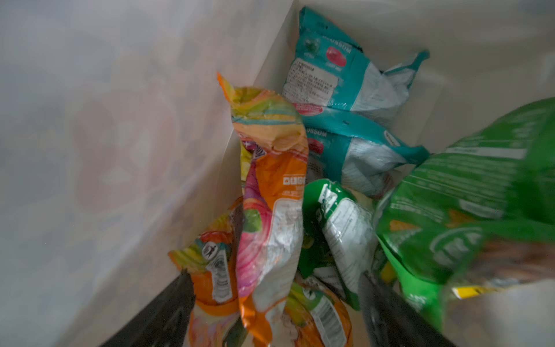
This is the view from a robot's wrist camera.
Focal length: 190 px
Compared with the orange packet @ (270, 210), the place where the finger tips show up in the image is lower.
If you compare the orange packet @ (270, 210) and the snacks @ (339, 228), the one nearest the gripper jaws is the orange packet.
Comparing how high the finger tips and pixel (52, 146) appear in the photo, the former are lower.
